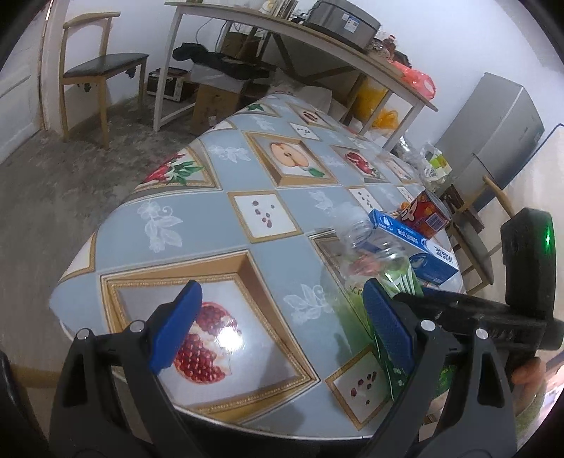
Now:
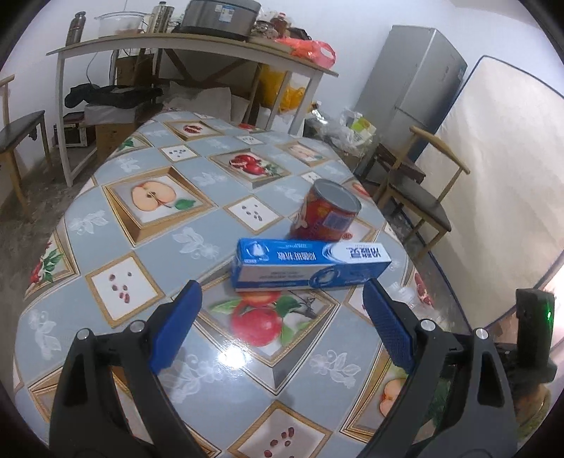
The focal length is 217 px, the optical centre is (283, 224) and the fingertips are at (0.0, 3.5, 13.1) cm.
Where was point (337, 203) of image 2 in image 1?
[440, 209]
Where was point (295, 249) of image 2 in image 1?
[406, 231]
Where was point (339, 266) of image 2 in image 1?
[429, 256]
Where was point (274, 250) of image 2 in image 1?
[395, 225]
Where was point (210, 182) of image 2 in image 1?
[334, 164]
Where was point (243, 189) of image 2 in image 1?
[357, 179]
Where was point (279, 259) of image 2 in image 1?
[398, 233]
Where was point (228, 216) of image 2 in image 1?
[349, 195]
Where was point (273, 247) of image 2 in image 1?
[394, 223]
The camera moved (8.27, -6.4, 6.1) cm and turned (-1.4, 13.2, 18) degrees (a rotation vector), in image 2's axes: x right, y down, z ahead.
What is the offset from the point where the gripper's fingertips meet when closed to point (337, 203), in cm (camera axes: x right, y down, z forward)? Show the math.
In image 1: (440, 209)
Lens distortion: too large to triangulate
Depth ~ 22.7 cm
Right of the camera = (x - centre x) * depth / focal length = (337 - 283) * 22.7 / 217 = 5.6 cm
Down from the camera = (y - centre y) * depth / focal length = (203 - 224) * 22.7 / 217 = -2.2 cm
From the fingertips = (right, down, depth) - fingertips = (5.6, -2.2, 22.7) - (0.0, 3.5, 13.1) = (5.6, -5.7, 9.6) cm
Would the fingertips close on that exact spot? no
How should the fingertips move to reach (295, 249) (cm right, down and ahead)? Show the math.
In image 1: (406, 231)
Lens distortion: too large to triangulate
Depth ~ 22.1 cm
Right of the camera = (x - centre x) * depth / focal length = (295 - 283) * 22.1 / 217 = 1.2 cm
Down from the camera = (y - centre y) * depth / focal length = (249 - 224) * 22.1 / 217 = 2.5 cm
From the fingertips = (right, down, depth) - fingertips = (1.2, 2.5, 22.1) - (0.0, 3.5, 13.1) = (1.2, -1.0, 9.0) cm
Would the fingertips close on that exact spot? no
